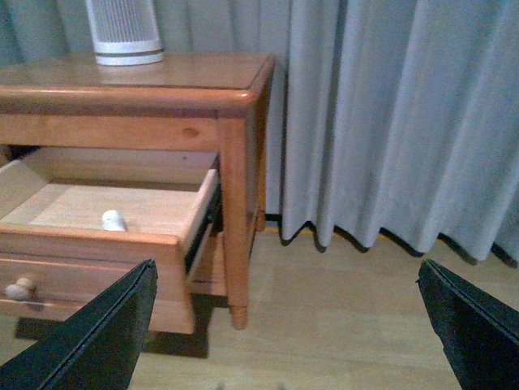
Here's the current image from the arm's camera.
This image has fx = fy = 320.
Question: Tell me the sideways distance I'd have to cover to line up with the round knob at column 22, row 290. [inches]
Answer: The TCP must translate sideways to align with the round knob at column 22, row 290, by 10.8 in to the left.

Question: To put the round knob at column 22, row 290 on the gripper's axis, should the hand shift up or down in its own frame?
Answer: For pointing at the round knob at column 22, row 290, the required vertical shift in the gripper's own frame is down.

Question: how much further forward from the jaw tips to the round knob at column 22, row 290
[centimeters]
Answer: The forward offset of the round knob at column 22, row 290 from the gripper's fingertips along the gripper's axis is 18.1 cm.

